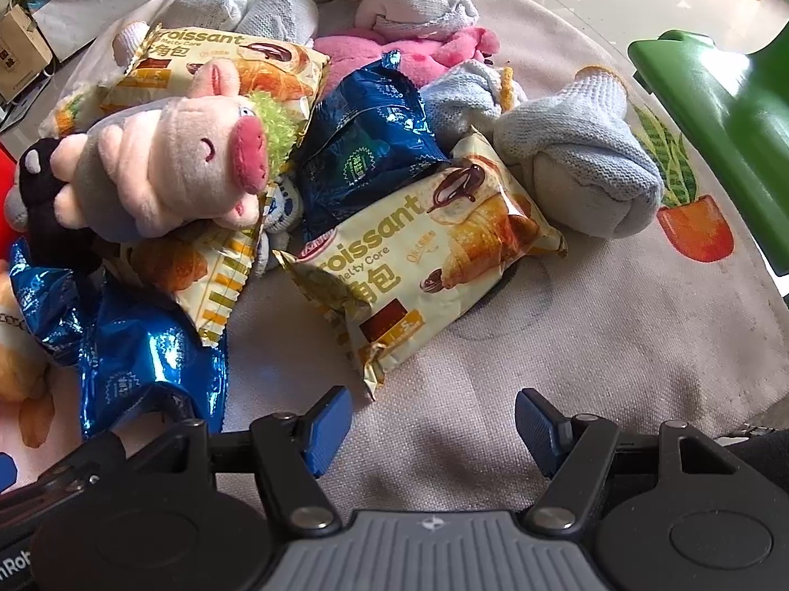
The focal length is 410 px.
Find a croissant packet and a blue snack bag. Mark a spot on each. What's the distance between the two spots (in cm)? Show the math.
Croissant packet: at (411, 261), depth ≈ 16.5 cm
Blue snack bag: at (368, 144), depth ≈ 17.9 cm
Gap across the image ≈ 6.0 cm
Depth gap = 17.9 - 16.5 = 1.4 cm
Distance = √(gap across the image² + depth gap²) = √(6.0² + 1.4²) = 6.2 cm
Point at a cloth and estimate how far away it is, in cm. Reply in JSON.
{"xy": [586, 169], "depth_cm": 16.7}
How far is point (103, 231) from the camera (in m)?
0.139
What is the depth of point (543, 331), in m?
0.194
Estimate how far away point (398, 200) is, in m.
0.173
